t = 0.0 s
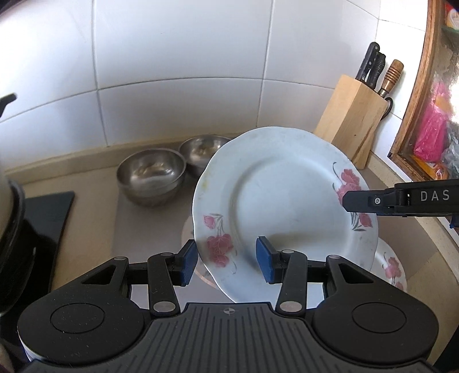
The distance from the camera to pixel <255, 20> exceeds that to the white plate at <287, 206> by 13 cm.
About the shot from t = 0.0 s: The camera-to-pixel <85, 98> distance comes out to 31 cm.
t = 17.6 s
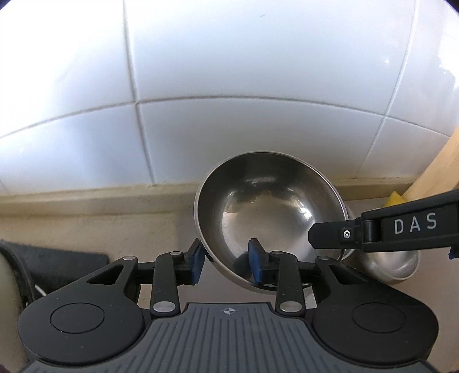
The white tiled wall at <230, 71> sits 18 cm from the camera.
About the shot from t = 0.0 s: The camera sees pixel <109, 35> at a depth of 25 cm.
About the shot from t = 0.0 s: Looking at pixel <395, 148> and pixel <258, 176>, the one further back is pixel <395, 148>.
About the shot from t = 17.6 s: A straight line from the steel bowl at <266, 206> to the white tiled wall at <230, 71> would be 13 cm long.
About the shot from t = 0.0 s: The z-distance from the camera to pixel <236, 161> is 17 cm.
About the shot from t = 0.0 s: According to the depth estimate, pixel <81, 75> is 28 cm from the camera.
